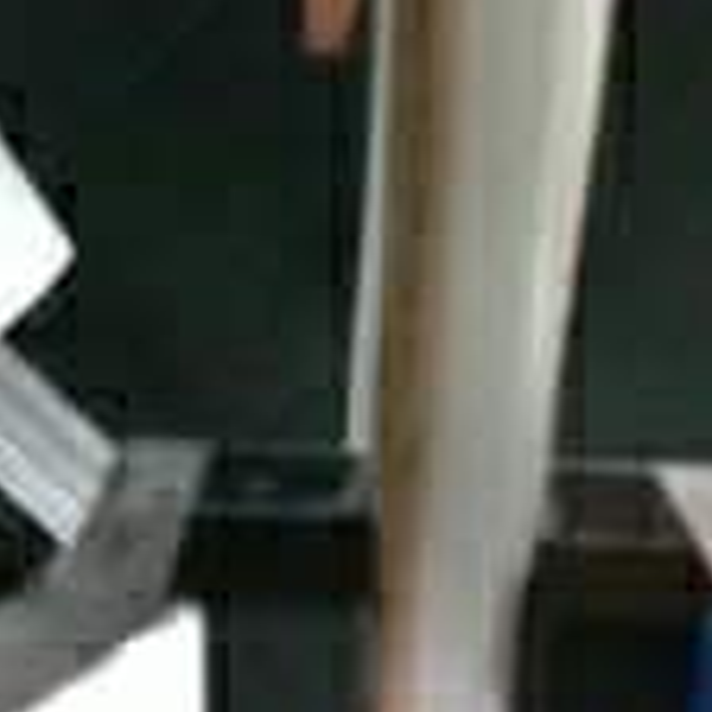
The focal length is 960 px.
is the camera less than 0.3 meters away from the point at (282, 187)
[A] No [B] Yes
[A] No
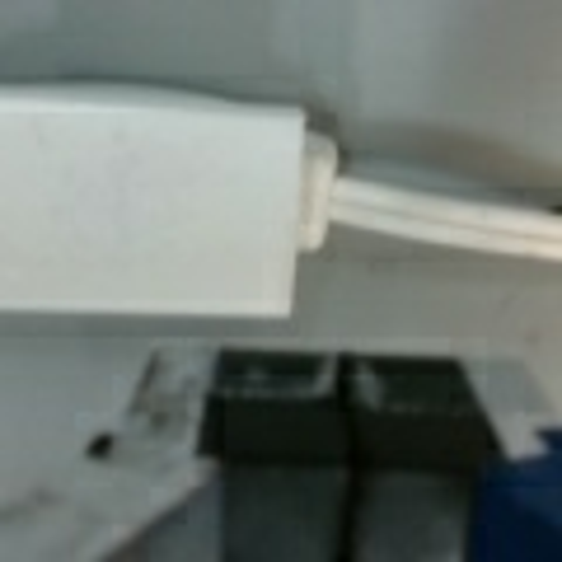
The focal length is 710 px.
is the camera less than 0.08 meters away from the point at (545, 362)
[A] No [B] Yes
[A] No
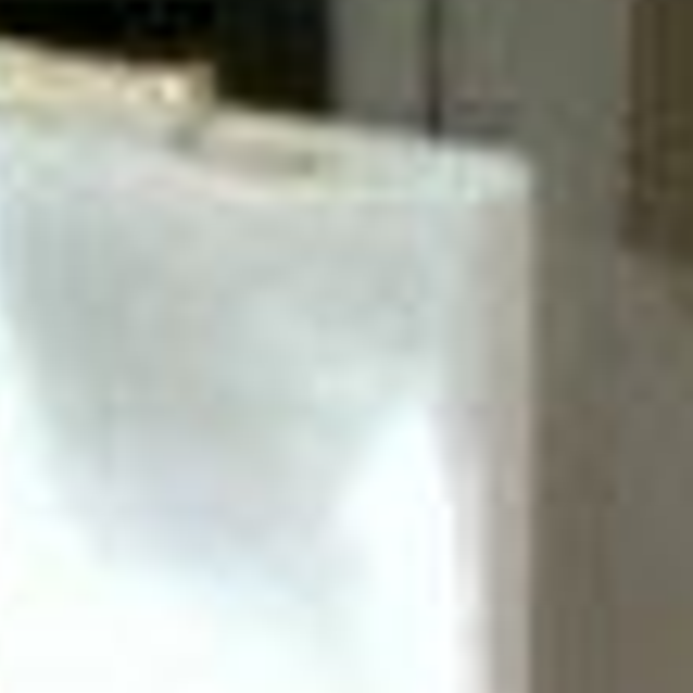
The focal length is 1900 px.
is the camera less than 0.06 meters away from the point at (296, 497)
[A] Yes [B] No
[B] No
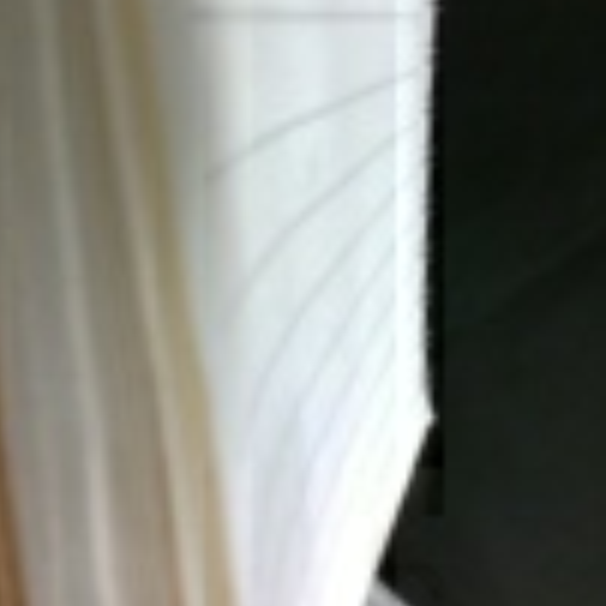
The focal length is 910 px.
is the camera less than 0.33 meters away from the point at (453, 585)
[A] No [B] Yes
[A] No
